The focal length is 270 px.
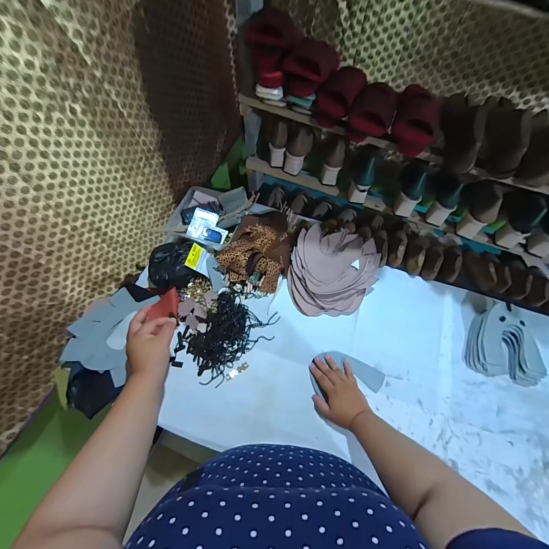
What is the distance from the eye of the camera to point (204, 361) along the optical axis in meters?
0.65

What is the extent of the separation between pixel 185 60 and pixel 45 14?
35.8 cm

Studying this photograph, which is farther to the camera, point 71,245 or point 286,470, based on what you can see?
point 71,245

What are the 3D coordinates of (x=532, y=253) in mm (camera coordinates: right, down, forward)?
(693, -57, 715)

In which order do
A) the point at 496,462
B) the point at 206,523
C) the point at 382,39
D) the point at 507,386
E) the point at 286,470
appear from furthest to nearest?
the point at 382,39, the point at 507,386, the point at 496,462, the point at 286,470, the point at 206,523

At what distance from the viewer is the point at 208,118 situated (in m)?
0.91

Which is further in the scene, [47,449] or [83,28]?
[47,449]

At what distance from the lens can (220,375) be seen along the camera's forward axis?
64.0cm

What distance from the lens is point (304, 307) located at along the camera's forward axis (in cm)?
72.9

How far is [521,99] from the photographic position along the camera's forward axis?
28.88 inches

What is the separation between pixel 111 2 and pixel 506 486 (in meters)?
1.25

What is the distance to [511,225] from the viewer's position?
69.7cm

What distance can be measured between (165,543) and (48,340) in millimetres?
635

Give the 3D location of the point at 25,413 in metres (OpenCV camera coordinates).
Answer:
(-0.603, 0.338, 0.645)

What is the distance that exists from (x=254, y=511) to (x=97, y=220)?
687 mm

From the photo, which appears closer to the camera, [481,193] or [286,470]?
[286,470]

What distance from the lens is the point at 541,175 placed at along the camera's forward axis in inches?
21.04

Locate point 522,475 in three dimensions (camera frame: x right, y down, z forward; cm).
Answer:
(53.1, 42.9, 56.9)

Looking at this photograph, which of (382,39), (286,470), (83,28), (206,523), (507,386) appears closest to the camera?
(206,523)

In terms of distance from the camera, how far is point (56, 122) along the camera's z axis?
0.50 metres

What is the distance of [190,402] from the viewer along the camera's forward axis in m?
0.60

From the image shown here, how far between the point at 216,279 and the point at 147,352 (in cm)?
28.2

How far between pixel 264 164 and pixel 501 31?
662 mm
